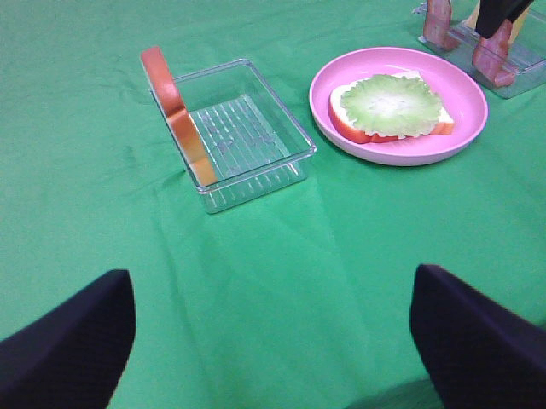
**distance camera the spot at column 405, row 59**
about 58.1 cm

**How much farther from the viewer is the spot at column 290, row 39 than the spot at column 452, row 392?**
about 56.7 cm

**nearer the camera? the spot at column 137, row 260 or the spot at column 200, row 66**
the spot at column 137, row 260

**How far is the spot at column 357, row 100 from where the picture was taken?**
about 51.8 cm

